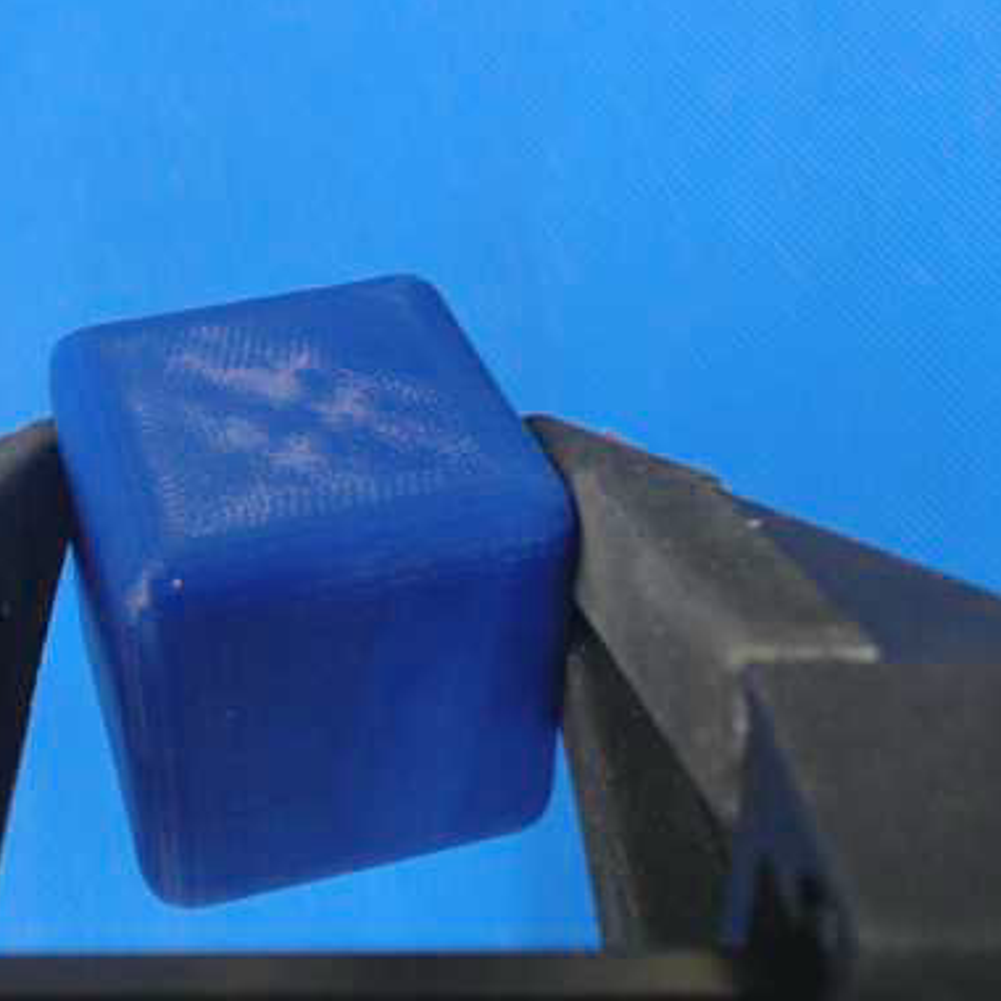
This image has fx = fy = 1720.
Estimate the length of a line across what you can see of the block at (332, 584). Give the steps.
Physical span ≈ 5.4 cm
Opposite edges: (285, 296), (379, 865)
Span in pixels = √((379 - 285)² + (865 - 296)²) = 577 px
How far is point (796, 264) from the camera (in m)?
0.244
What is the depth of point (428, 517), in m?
0.137
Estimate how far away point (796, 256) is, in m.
0.244
